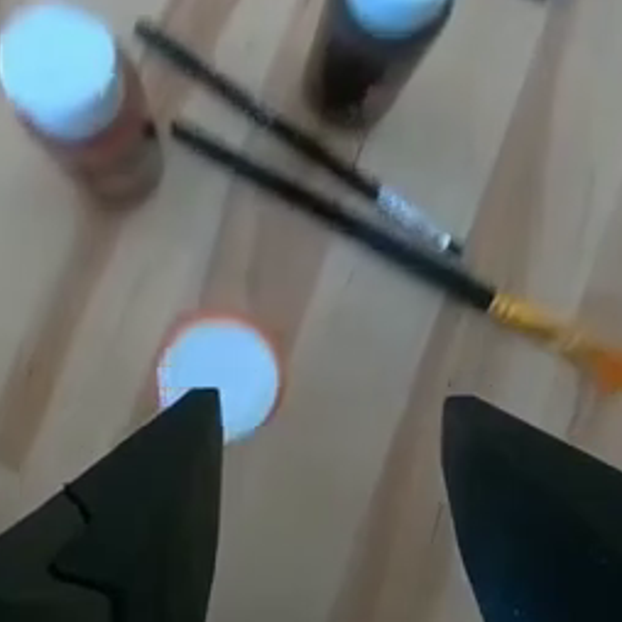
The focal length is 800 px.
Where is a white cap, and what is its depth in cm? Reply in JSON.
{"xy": [55, 62], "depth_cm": 17.9}
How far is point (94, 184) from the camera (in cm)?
23.7
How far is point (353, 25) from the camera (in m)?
0.207
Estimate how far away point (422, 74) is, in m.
0.289
